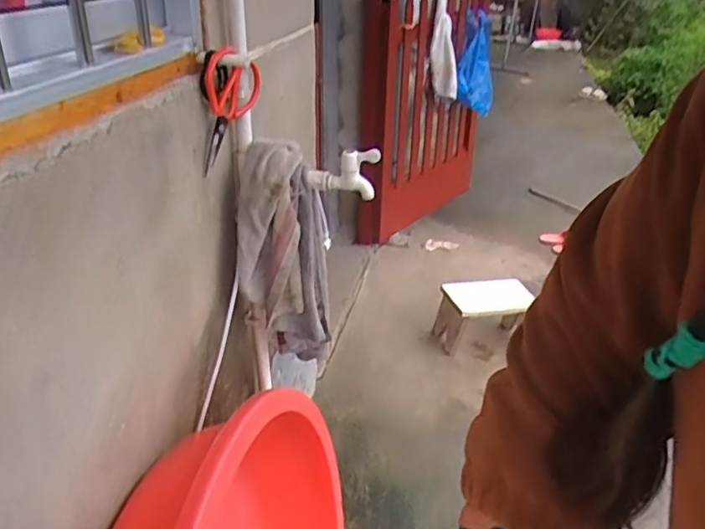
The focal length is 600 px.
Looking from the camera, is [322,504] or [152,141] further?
[322,504]

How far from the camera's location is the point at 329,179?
99.1cm

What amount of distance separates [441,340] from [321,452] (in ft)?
3.720

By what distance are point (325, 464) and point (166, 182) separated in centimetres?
59.3

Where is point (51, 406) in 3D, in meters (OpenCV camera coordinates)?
(-0.310, 0.146, 0.619)

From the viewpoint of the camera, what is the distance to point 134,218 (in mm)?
765

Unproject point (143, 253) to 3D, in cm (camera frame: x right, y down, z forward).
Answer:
(-27.6, -1.5, 79.4)

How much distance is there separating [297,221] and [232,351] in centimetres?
33.2

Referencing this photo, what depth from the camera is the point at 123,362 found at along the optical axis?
29.74 inches

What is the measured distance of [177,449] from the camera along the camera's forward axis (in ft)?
2.813

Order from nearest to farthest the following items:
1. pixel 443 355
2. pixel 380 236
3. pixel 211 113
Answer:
pixel 211 113
pixel 443 355
pixel 380 236

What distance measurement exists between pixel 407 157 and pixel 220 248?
6.473 ft

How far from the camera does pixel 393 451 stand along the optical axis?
163.3cm

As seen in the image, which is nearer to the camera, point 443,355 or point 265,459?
point 265,459

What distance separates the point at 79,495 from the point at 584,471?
59.9 centimetres

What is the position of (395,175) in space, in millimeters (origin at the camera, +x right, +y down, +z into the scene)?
(194, -402, 2711)

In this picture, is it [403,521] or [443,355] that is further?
[443,355]

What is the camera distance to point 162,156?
0.795m

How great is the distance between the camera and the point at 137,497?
787mm

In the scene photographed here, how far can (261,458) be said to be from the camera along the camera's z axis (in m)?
1.010

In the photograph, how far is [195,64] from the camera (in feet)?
3.013

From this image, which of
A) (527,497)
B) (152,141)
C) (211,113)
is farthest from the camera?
(211,113)

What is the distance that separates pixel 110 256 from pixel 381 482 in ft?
3.402
